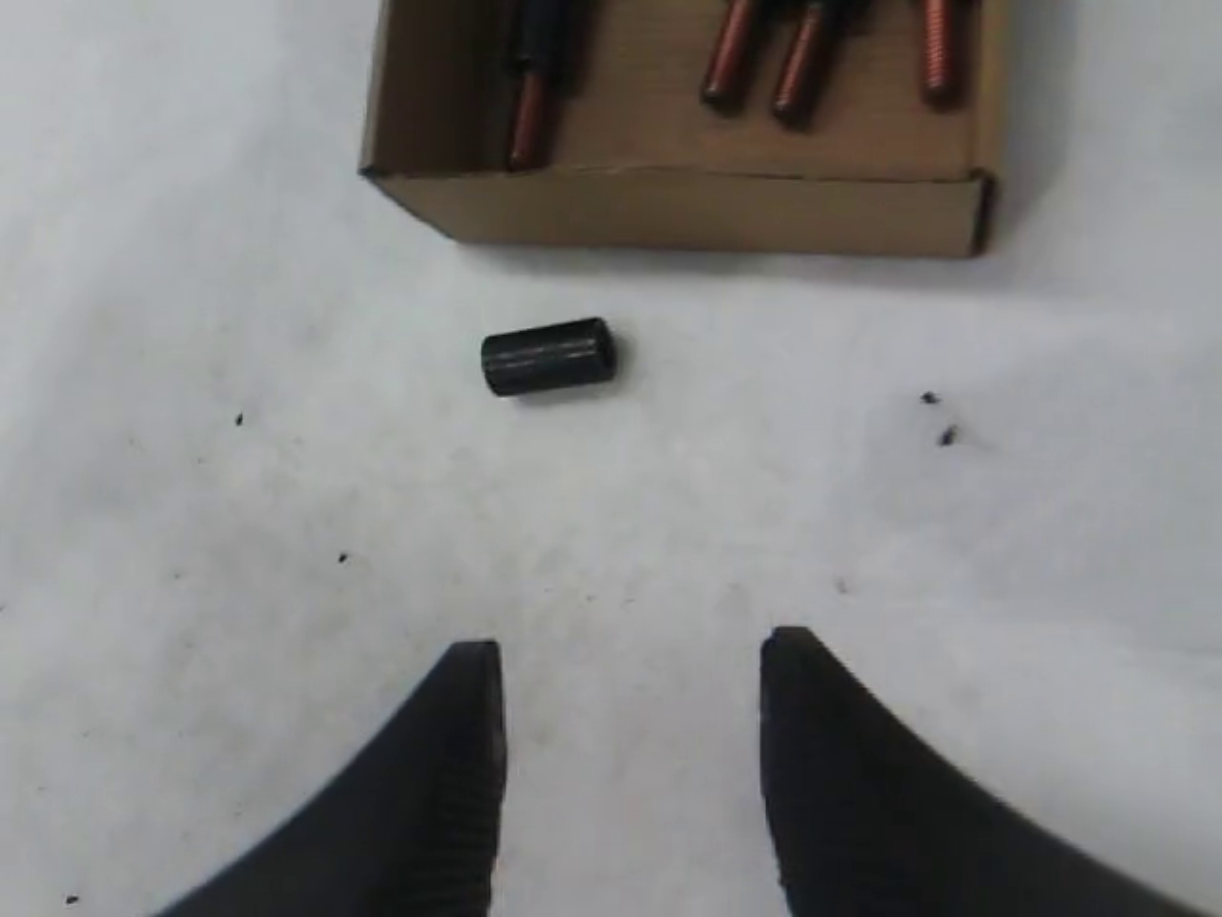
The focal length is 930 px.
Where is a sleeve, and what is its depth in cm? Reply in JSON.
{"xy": [548, 356], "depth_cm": 25.1}
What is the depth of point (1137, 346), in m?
0.22
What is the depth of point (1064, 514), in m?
0.22
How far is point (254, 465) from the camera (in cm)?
28.7
